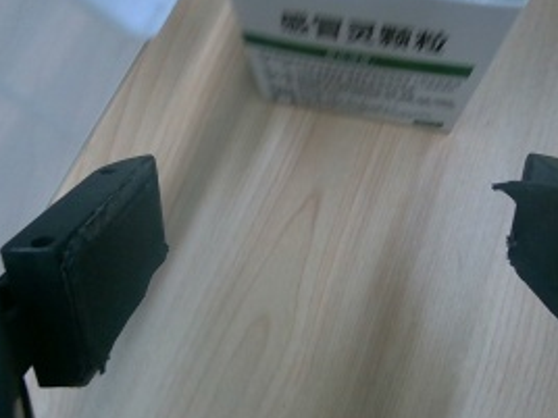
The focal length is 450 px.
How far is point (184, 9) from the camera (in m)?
0.200
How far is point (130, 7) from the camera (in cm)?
20.3
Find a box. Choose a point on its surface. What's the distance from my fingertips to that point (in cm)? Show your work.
Where the fingertips would meet: at (328, 172), depth ≈ 10.8 cm
Box: at (377, 19), depth ≈ 11.8 cm
Ahead = object depth - fingertip depth = 11.8 - 10.8 = 1.0 cm
Right of the fingertips ≈ 1.3 cm
Down from the fingertips ≈ -4.0 cm
Distance = √(ahead² + right² + down²) = √(1.0² + 1.3² + (-4.0)²) = 4.3 cm
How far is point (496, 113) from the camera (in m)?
0.175
